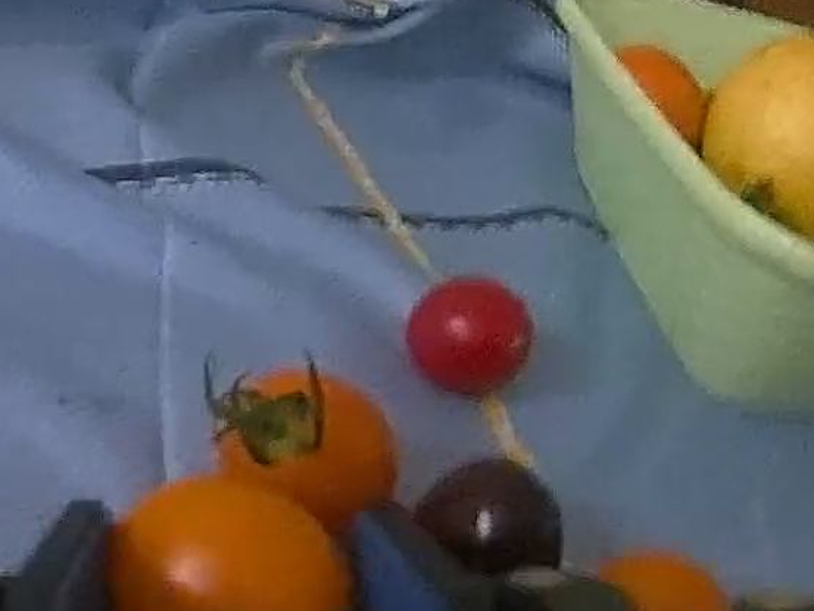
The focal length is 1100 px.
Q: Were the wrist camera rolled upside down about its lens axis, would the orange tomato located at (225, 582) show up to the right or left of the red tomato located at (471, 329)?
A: right
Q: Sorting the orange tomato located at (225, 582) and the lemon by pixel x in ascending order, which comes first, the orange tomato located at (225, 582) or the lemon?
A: the orange tomato
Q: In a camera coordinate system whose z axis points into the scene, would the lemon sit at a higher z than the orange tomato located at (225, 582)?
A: yes
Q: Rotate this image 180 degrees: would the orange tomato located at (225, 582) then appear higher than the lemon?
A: yes
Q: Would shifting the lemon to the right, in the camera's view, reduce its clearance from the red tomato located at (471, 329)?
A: no
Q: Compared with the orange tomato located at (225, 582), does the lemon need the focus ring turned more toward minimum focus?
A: no
